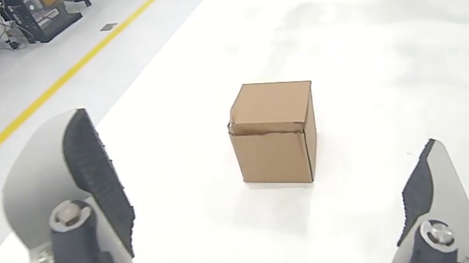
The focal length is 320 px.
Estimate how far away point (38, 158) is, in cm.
8.8
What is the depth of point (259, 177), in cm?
36.0
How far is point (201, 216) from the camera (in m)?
0.353
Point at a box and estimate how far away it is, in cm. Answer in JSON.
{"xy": [273, 126], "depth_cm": 30.7}
